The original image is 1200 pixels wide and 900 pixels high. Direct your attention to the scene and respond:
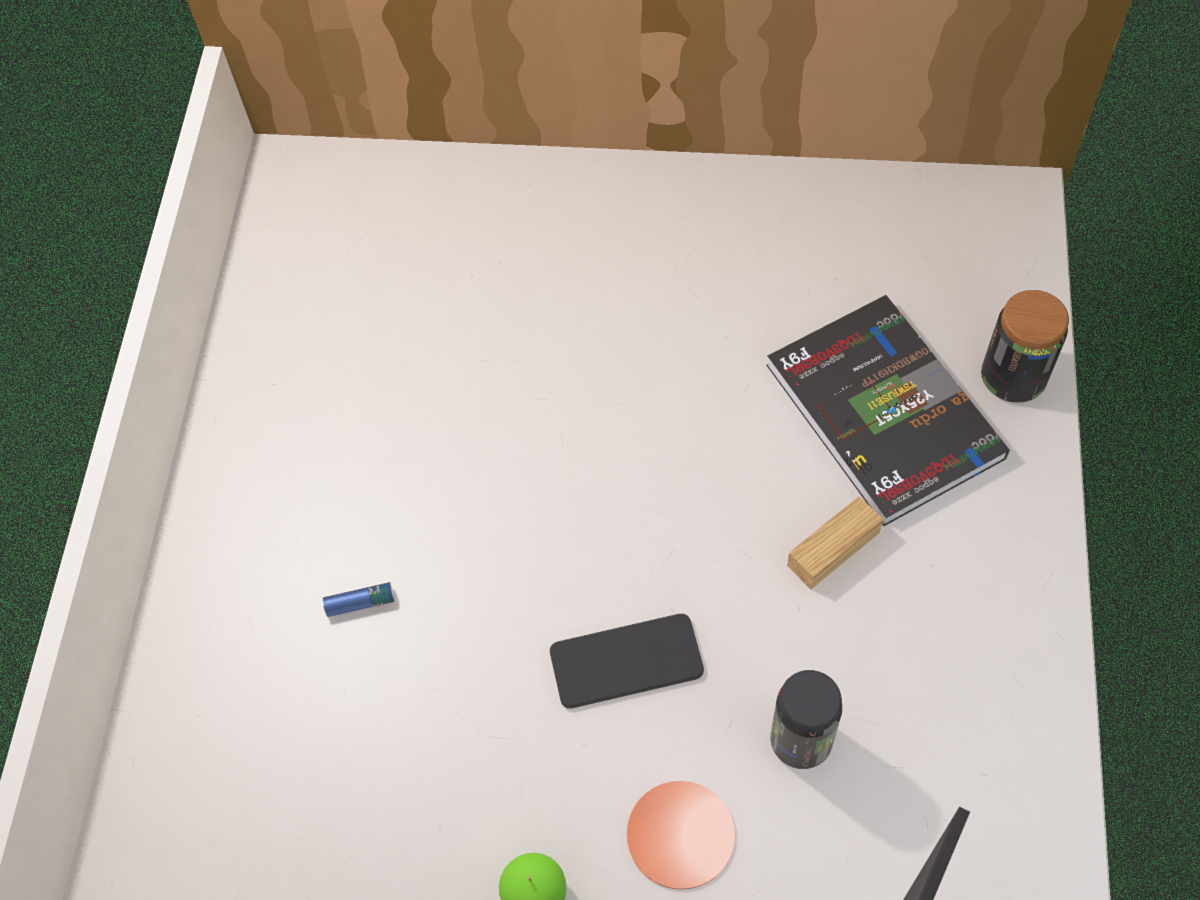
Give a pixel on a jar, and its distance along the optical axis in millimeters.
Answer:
(806,719), 1366 millimeters

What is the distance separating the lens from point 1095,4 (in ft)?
5.139

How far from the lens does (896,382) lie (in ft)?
5.391

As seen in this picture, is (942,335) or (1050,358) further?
(942,335)

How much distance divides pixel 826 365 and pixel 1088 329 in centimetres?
121.1

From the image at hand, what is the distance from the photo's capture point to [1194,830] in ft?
7.467

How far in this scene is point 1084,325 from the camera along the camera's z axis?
269.9 centimetres

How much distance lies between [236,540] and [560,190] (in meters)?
0.559

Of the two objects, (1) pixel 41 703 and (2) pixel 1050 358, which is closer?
(1) pixel 41 703

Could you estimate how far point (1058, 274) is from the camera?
5.657 ft

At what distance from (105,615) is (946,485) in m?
0.857

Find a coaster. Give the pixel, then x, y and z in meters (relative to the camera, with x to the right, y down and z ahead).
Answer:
(680, 835), at (0.076, 0.362, 1.440)

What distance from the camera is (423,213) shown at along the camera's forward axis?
5.917 ft

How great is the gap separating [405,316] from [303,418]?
0.546ft

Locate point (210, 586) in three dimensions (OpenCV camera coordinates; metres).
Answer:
(-0.403, 0.141, 1.587)

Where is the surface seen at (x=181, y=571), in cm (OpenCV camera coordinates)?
(-43.5, 12.6, 159.7)

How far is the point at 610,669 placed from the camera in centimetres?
151.7

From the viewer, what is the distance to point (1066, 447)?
5.317 feet
